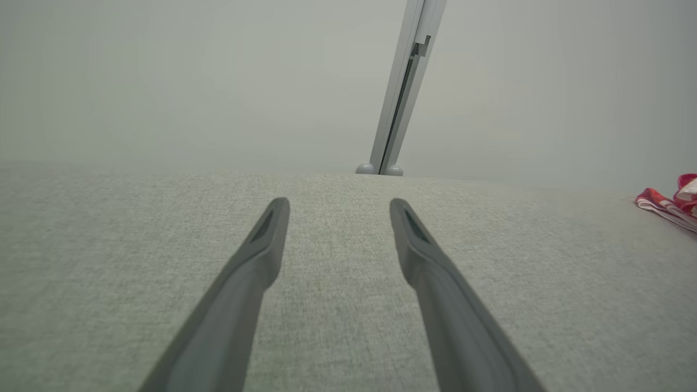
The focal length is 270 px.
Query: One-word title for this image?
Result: Gripper
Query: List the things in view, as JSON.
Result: ["gripper fingers", "grey fabric-like surface", "metal post", "red and white cloth", "pale background"]
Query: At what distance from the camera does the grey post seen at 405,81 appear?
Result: 0.535 meters
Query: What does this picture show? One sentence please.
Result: Two grey gripper fingers reach out over a pale, fabric-textured surface, with a slanted metal post behind and a red and white cloth at the right edge.
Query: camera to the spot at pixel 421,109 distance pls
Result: 0.557 meters
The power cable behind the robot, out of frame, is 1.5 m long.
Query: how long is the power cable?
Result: 1.5 m
